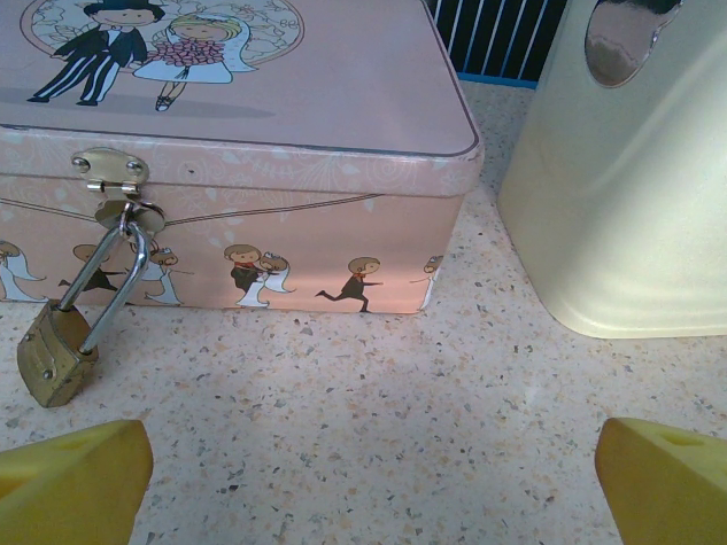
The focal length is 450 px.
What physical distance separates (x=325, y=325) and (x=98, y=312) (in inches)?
3.83

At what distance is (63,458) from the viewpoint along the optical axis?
74 millimetres

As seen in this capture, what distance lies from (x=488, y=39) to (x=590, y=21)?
262 millimetres

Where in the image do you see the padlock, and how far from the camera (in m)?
(48, 352), 0.156 m

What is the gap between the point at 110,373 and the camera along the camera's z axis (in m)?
0.174

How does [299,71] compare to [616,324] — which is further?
[616,324]

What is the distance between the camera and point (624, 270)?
0.596ft

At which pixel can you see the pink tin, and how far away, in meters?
[261, 100], 0.161 meters

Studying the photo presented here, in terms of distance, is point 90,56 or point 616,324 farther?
point 616,324

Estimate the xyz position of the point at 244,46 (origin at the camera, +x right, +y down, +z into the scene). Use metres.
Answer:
(-0.051, -0.096, 0.190)

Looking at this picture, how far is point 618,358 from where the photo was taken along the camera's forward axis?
0.206m

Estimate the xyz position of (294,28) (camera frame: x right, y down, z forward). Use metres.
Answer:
(-0.032, -0.114, 0.210)

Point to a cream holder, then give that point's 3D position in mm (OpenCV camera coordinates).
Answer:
(617,193), at (96, -30, 168)

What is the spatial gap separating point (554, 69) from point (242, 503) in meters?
0.221

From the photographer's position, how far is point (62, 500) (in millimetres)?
70

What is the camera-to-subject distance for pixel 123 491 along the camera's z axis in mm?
86

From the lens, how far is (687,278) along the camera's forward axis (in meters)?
0.182

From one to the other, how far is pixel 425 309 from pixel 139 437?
144mm

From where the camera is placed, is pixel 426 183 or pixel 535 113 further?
pixel 535 113

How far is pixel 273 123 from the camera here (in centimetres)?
15.0
